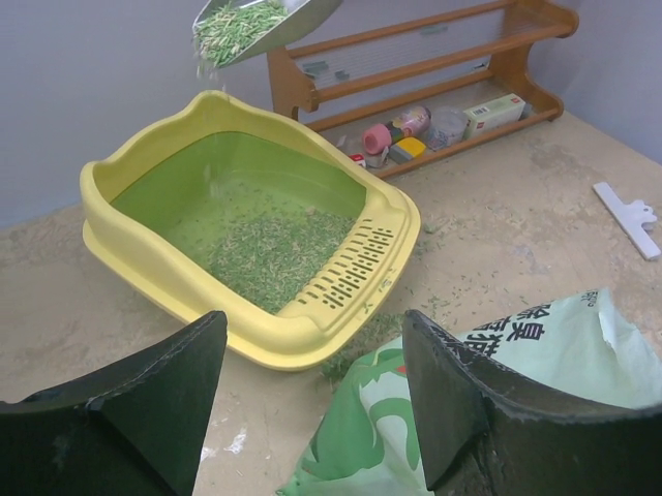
Is the grey metal scoop leftward or rightward of the gripper?
Hmm, left.
From the camera, how far is the grey metal scoop? I need it in cm.
The camera is 28.7 cm from the grey metal scoop.
